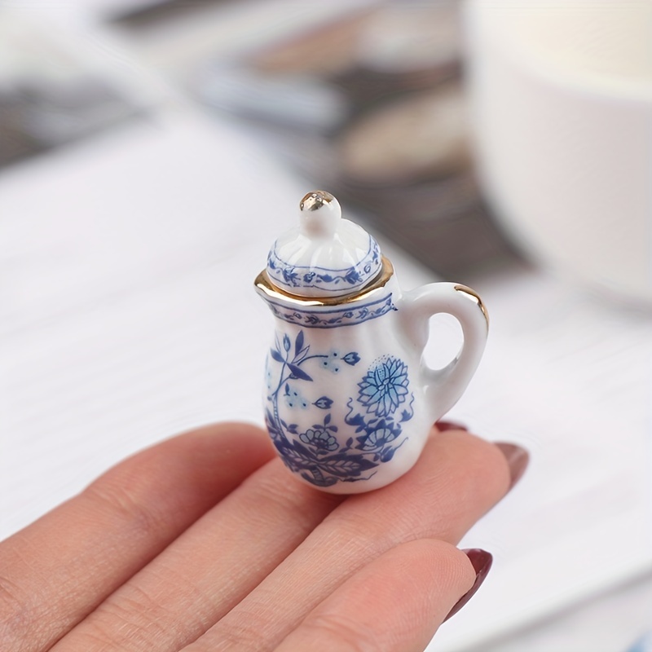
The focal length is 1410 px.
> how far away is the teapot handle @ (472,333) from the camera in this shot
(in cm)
20.5 centimetres.
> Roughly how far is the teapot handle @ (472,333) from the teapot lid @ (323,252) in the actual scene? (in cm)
2.7 centimetres.
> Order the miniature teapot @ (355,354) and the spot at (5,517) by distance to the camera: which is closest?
The miniature teapot @ (355,354).
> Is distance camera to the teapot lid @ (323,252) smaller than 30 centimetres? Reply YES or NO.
YES.
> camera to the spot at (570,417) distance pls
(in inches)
10.3 inches.
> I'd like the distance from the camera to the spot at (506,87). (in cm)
27.1 centimetres.
